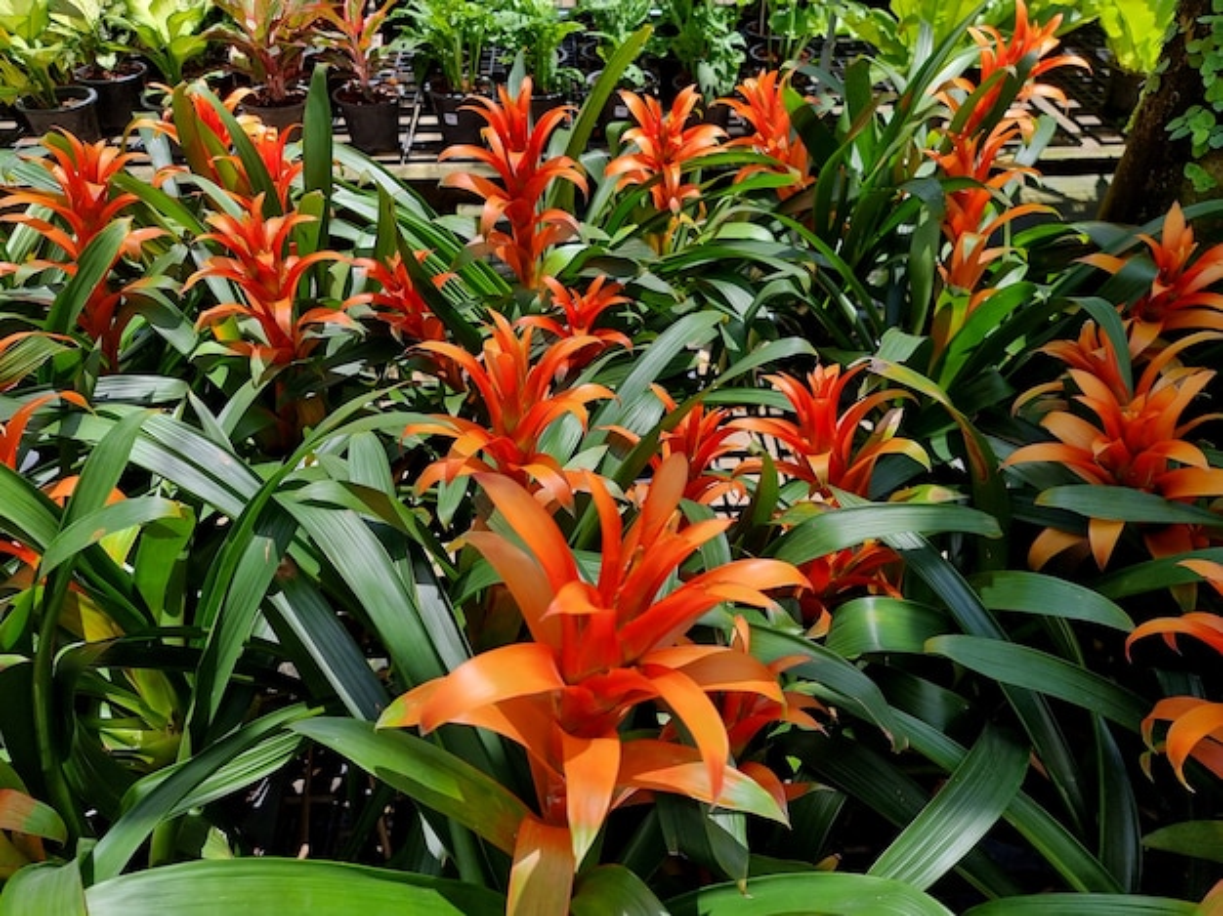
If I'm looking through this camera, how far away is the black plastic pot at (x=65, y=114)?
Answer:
approximately 196.4 centimetres
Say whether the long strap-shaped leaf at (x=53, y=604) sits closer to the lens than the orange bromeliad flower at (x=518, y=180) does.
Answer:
yes
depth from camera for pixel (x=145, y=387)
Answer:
approximately 115.0 centimetres
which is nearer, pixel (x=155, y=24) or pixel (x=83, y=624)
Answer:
pixel (x=83, y=624)
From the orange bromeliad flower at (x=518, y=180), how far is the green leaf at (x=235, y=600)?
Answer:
approximately 58.2 centimetres
